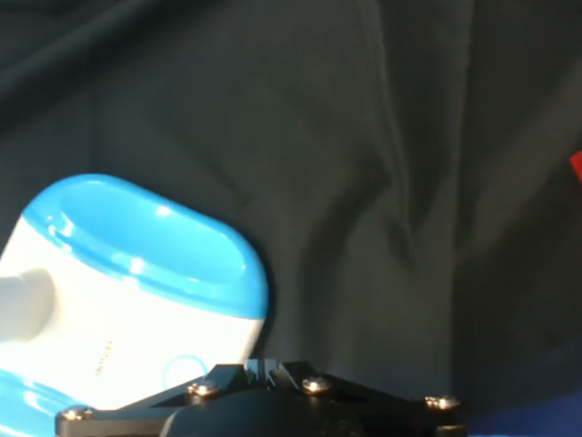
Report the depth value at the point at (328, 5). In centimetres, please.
Relative to the camera, the point at (328, 5) sits at a depth of 36.2 cm.
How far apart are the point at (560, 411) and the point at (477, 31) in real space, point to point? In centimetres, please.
The segment joining the point at (560, 411) and the point at (477, 31) has a length of 23.3 cm.
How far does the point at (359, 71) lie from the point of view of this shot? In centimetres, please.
Along the camera's viewing axis, the point at (359, 71) is 36.0 cm out.
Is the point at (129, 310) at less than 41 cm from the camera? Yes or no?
Yes
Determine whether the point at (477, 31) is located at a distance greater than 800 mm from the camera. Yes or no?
No
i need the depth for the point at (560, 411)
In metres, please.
The distance from the camera to the point at (560, 411) is 0.349 m.
